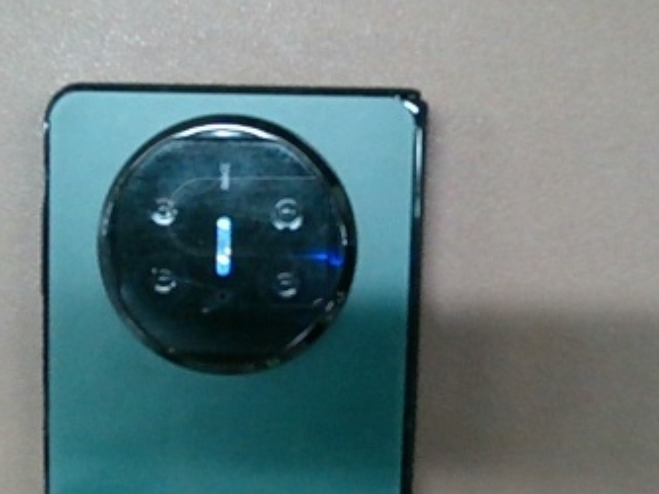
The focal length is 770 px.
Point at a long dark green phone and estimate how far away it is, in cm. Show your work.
Position in the image: (227, 441)
Edge pixels: (46, 411), (413, 411)
Size in the image = 413 - 46 = 367 px
Physical size: about 6.9 cm
Distance from the camera = focal length * physical size / size in the image = 770 * 6.9 / 367 = 14.5 cm
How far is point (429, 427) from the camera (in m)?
0.16
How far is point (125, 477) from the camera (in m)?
0.14
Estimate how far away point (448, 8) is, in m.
0.15
